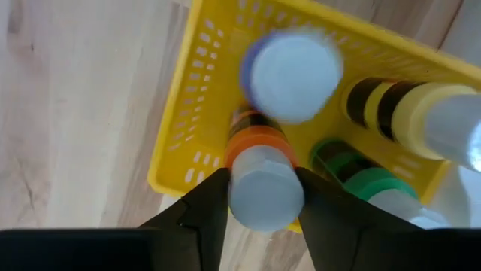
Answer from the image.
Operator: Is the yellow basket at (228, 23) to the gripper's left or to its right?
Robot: left
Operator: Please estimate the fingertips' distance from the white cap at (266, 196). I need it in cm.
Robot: approx. 2.5cm
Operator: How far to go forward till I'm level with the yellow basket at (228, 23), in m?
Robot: approx. 0.068m
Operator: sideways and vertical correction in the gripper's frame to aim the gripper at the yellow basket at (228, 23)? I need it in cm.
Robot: left by 1.9cm; up by 7.0cm
